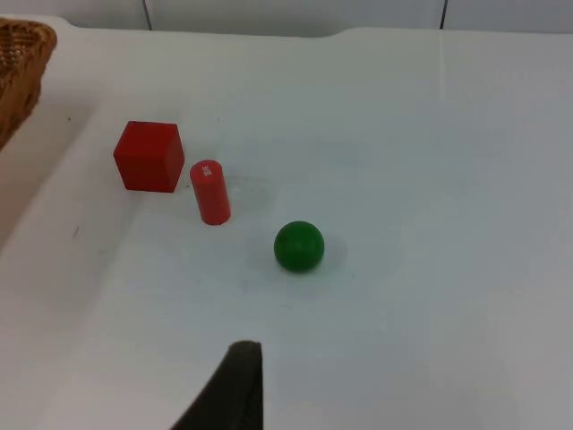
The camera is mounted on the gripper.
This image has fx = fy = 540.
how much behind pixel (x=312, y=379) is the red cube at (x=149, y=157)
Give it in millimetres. ~99 millimetres
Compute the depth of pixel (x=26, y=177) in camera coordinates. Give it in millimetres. ~558 millimetres
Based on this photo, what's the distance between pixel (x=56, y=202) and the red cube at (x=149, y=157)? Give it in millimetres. ~110 millimetres
